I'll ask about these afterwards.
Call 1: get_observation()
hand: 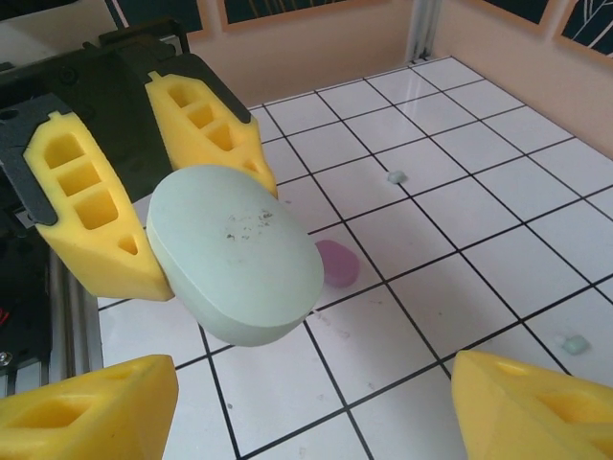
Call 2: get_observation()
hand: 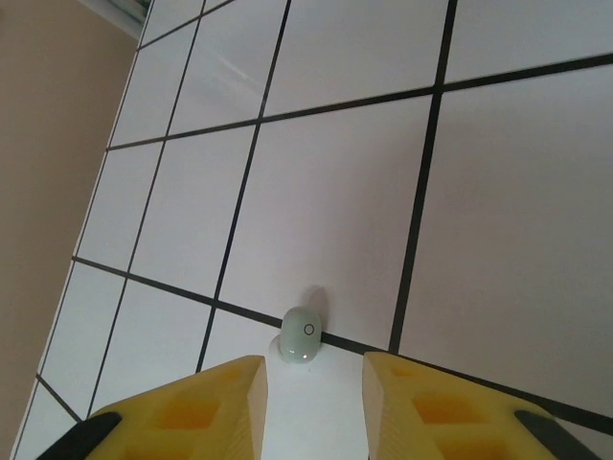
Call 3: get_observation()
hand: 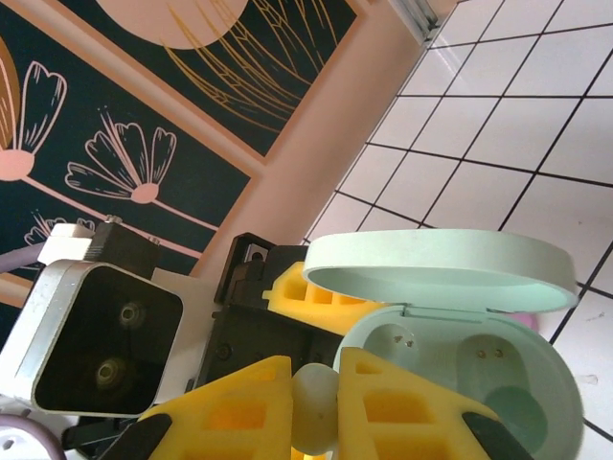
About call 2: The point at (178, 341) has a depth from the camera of 0.204 meters.
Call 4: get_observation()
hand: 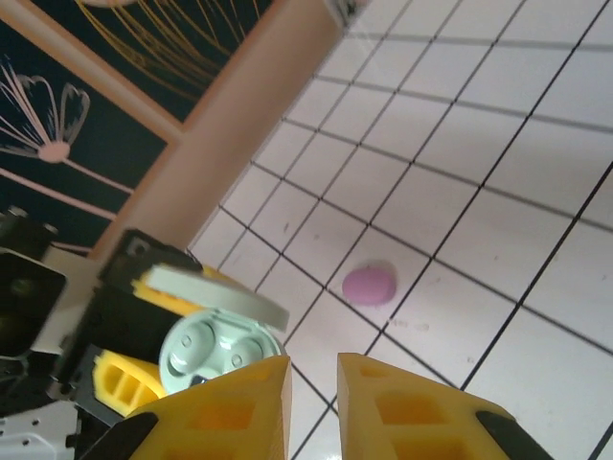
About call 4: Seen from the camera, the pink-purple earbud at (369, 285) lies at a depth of 0.439 meters.
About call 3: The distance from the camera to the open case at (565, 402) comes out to 0.080 meters.
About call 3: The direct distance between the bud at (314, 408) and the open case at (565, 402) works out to 0.054 meters.
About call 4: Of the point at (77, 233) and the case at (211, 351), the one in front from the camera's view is the case at (211, 351).
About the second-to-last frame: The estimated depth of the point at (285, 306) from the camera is 0.134 meters.
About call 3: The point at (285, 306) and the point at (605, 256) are 0.337 meters apart.
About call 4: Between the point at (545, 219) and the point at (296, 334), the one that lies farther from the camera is the point at (296, 334).
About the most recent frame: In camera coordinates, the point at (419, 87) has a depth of 0.549 meters.
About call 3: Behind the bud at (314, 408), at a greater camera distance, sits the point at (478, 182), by 0.384 meters.
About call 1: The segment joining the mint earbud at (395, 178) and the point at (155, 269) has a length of 0.452 meters.
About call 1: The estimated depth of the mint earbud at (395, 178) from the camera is 0.518 meters.
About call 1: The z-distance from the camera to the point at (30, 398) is 0.069 meters.
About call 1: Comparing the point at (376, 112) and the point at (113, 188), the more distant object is the point at (376, 112).
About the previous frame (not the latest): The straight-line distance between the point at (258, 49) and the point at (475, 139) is 0.368 meters.
